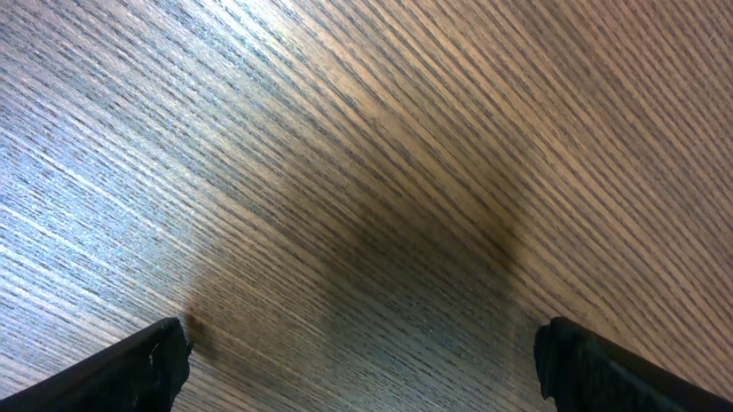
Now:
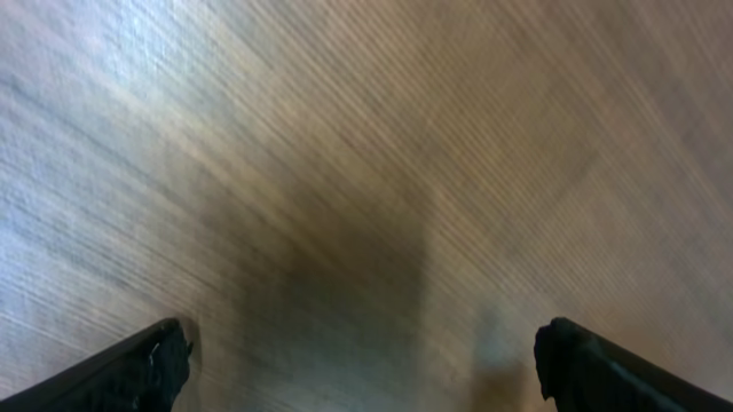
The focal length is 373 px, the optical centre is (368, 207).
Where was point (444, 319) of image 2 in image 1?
[595, 285]
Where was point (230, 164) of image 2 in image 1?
[377, 100]
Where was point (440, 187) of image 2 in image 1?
[603, 130]
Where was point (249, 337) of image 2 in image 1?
[386, 285]
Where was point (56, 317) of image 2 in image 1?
[214, 250]
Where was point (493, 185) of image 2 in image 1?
[669, 130]
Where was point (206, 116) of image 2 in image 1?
[355, 48]
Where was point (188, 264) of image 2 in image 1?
[331, 206]
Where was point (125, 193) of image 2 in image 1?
[276, 131]
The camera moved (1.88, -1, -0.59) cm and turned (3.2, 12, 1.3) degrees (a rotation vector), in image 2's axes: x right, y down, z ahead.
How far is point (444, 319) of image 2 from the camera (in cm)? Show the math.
Same point in image 1: (595, 285)
Lens distortion: small
Without the rotation = (595, 285) rotated by (-3.2, -12, -1.3) degrees = (503, 295)
Parallax in x = 503 - 444 = 59 px
Pixels from centre = 503 - 368 = 135 px
Depth = (focal length * move right - pixels from centre * move ahead) / parallax = (373 * 1.88 - 135 * (-0.59)) / 59 = (701.24 - (-79.65)) / 59 = 780.89 / 59 = 13.2 cm
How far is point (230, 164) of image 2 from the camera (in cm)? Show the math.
Same point in image 1: (377, 100)
Lens distortion: small
Without the rotation = (377, 100) rotated by (-3.2, -12, -1.3) degrees = (296, 121)
Parallax in x = 296 - 230 = 66 px
Pixels from centre = 296 - 368 = -72 px
Depth = (focal length * move right - pixels from centre * move ahead) / parallax = (373 * 1.88 - (-72) * (-0.59)) / 66 = (701.24 - 42.48) / 66 = 658.76 / 66 = 10.0 cm
